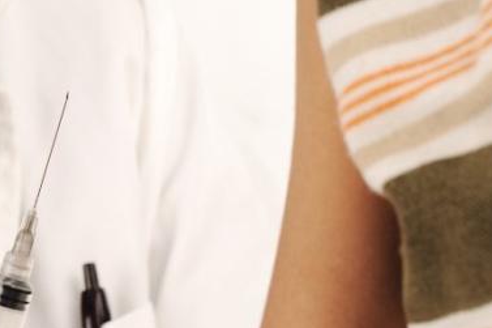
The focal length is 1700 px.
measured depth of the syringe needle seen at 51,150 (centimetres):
54.0
